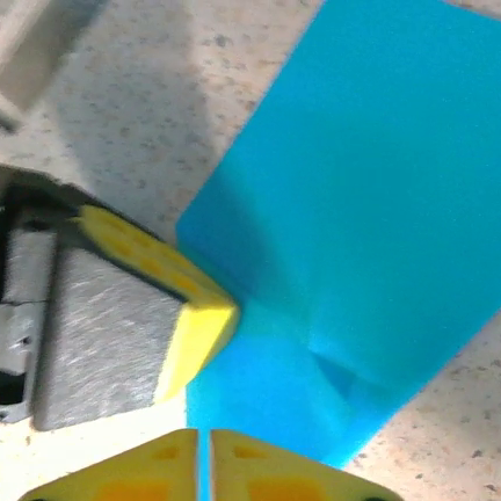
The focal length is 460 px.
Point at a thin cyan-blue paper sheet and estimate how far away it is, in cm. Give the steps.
Position in the image: (385, 200)
Edges: (235, 141), (493, 314)
Apparent size = √((493 − 235)² + (314 − 141)²) = 311 px
Physical size ≈ 9.8 cm
Distance = focal length × physical size ÷ apparent size = 460 × 9.8 ÷ 311 = 14.5 cm
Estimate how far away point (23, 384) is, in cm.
12.8
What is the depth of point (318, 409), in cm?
14.5
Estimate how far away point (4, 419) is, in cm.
12.9
